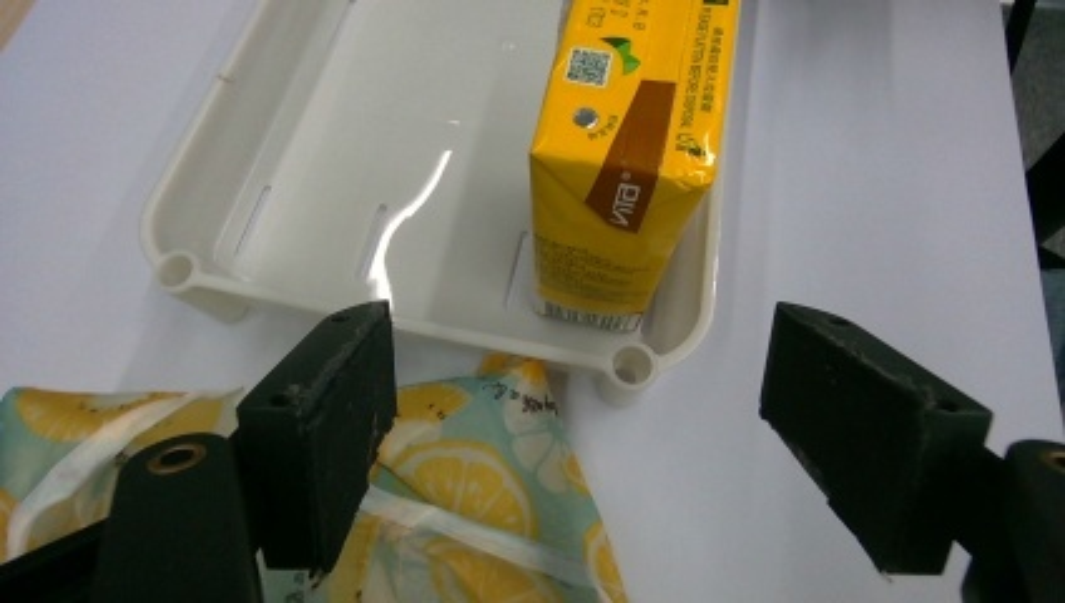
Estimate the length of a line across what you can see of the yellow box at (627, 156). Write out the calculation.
Actual size: about 3.9 cm
Opposite edges: (532, 141), (713, 171)
Size in the image = sqrt((713 - 532)^2 + (171 - 141)^2) = 183 px
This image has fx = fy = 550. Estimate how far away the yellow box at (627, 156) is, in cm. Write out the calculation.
Depth = focal length * actual size / size in the image = 550 * 3.9 / 183 = 11.7 cm
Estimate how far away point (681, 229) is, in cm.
13.4
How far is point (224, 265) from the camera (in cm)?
23.4
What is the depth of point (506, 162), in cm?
24.8
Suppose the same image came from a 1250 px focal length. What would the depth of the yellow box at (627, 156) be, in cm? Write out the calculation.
Depth = focal length * actual size / size in the image = 1250 * 3.9 / 183 = 26.6 cm
